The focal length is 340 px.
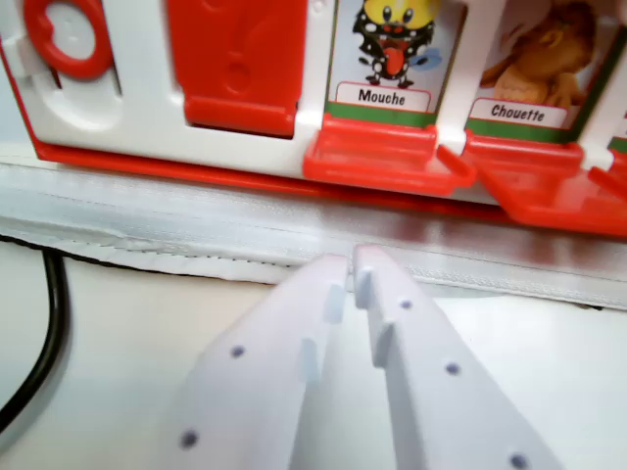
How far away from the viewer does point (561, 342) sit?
0.103m

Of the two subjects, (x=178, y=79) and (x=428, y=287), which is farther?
(x=428, y=287)

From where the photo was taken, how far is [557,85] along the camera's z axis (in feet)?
0.247

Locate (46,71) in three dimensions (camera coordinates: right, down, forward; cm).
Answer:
(-6.4, -3.6, 8.0)

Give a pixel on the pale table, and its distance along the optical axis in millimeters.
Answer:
[147,323], 104 millimeters

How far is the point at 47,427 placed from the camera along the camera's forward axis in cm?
9.8

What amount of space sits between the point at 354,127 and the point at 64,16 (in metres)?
0.067

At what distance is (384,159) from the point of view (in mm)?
69

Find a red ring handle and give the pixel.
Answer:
(64, 34)

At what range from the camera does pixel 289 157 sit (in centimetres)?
8.4

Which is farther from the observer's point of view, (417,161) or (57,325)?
(57,325)

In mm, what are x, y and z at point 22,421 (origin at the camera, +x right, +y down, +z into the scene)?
(-87, 59, 98)

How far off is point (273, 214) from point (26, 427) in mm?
97

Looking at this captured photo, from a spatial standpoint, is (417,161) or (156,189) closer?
(417,161)

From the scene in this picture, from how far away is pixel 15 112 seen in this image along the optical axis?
103mm

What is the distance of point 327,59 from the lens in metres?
0.072

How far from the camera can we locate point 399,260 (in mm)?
95

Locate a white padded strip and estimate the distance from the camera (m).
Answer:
(196, 220), 0.096 m

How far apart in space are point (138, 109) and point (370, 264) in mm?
65

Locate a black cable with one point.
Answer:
(53, 345)
